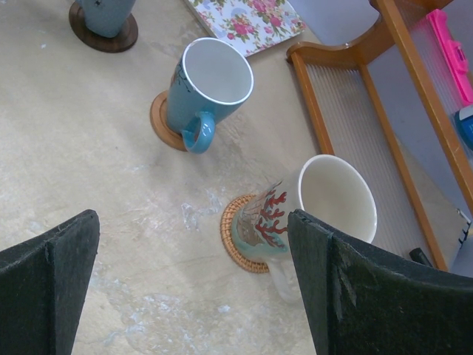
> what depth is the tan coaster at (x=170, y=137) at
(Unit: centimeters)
Its depth is about 40.3 centimeters.
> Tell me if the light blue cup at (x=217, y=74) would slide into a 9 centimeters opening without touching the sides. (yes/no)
Yes
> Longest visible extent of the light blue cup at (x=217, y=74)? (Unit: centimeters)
Roughly 11.6 centimeters at its longest.
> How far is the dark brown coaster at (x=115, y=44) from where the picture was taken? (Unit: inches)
I'd say 16.5 inches.
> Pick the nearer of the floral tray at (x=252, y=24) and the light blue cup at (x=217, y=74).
The nearer one is the light blue cup.
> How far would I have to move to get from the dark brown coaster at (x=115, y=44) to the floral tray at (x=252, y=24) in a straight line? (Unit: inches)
Estimated: 10.1 inches.
